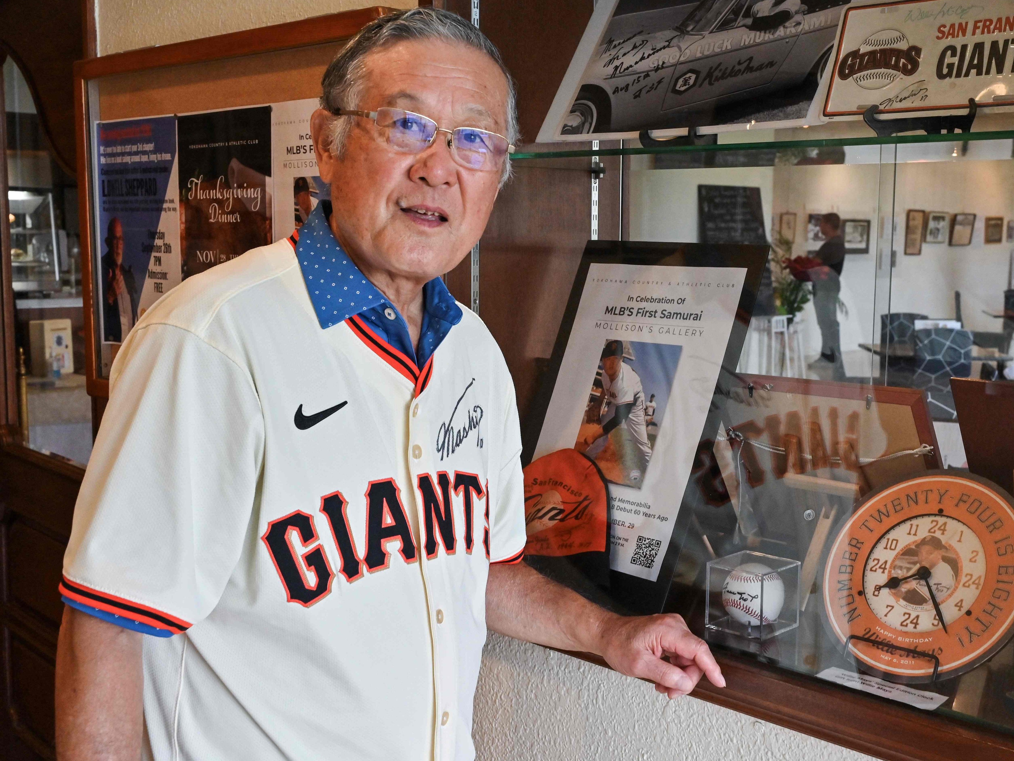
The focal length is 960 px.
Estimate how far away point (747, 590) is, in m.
1.121
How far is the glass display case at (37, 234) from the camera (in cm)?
243.8
